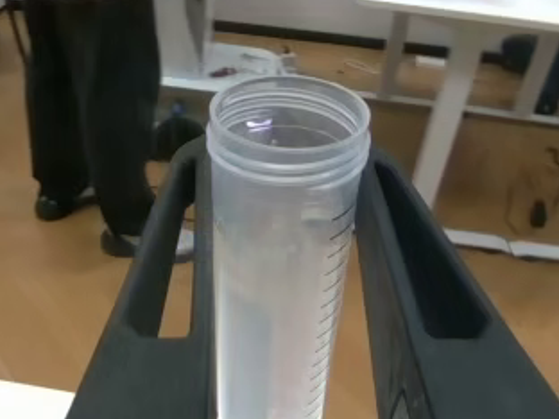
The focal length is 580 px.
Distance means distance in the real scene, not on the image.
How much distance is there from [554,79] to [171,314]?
204.8cm

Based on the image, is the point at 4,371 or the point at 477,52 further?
the point at 477,52

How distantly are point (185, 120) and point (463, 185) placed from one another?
987 mm

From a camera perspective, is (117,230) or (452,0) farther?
(117,230)

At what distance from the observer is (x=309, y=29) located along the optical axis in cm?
310.9

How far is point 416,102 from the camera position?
2558mm

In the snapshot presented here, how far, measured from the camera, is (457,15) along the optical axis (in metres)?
1.283

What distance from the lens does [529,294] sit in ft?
5.390

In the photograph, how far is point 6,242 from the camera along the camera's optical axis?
1528 mm

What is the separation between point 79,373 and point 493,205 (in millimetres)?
1423

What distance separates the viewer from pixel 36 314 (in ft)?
4.402

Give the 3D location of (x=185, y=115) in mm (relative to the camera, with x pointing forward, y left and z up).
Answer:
(1859, 308, 307)

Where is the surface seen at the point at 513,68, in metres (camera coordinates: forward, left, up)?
(3.038, -1.197, 0.726)

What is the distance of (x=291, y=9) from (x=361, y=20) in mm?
377

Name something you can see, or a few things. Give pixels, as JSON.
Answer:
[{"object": "emptied clear tube", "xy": [285, 256]}]

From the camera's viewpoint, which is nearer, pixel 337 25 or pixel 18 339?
pixel 18 339

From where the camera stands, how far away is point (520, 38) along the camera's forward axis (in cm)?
295.7

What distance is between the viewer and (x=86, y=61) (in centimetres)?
116.1
